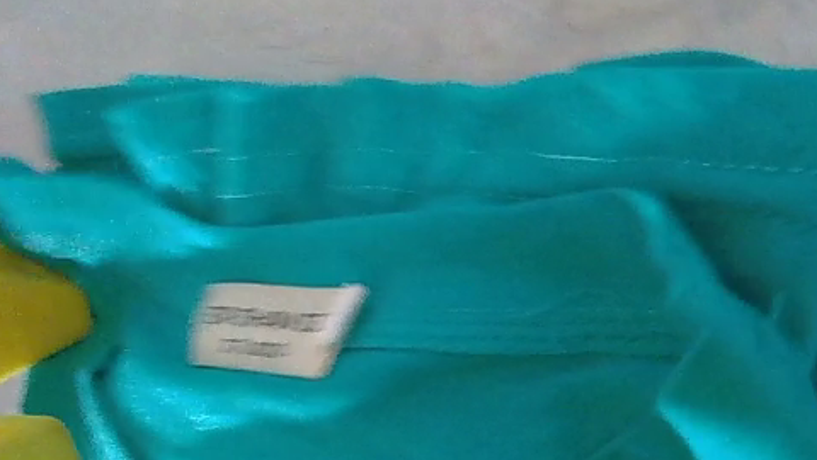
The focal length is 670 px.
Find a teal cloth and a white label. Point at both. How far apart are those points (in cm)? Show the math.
Teal cloth: pixel (671, 310), depth ~ 8.9 cm
White label: pixel (257, 327), depth ~ 11.8 cm
Offset in the image plane ~ 6.5 cm
Depth offset = 11.8 - 8.9 = 2.9 cm
Straight-line distance = sqrt(offset in the image plane**2 + depth offset**2) = sqrt(6.5**2 + 2.9**2) = 7.1 cm
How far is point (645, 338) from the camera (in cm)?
9.2
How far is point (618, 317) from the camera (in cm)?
9.4
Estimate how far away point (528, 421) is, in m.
0.098
